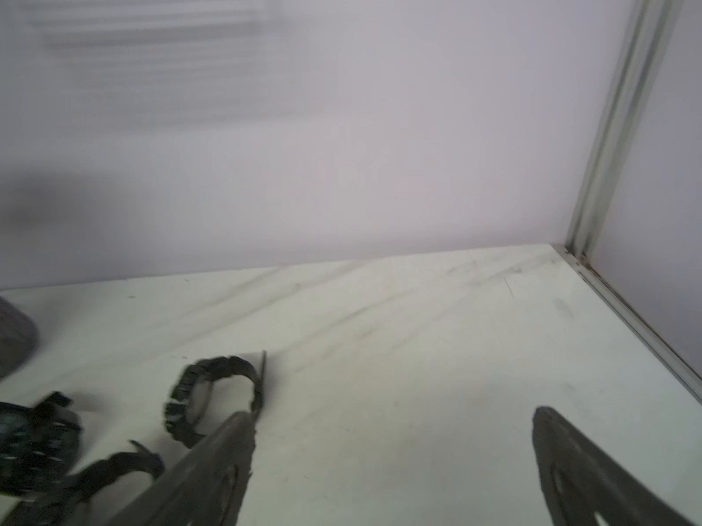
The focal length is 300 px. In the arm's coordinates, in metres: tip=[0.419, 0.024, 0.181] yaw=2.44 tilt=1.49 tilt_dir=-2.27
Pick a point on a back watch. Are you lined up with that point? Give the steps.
Back watch: pixel (215, 395)
Where the gripper would land if lowered straight down: below the picture
Gap right in the picture ≈ -0.180 m
Gap up in the picture ≈ 0.127 m
Picture right, in the arm's axes = (cos(yaw), sin(yaw)) = (cos(2.44), sin(2.44)) = (-0.764, 0.645)
Picture up, in the arm's axes = (-sin(yaw), cos(yaw)) = (-0.645, -0.764)
Move = gap right × picture right + gap up × picture up = -0.180 × (-0.764, 0.645) + 0.127 × (-0.645, -0.764) = (0.056, -0.213) m
Target = tip + move = (0.419, 0.024) + (0.056, -0.213) = (0.475, -0.189) m
Length of the move = √(0.056² + (-0.213)²) = 0.220 m
Lined up (within 0.02 m)? 0.220 ≥ 0.02, so no
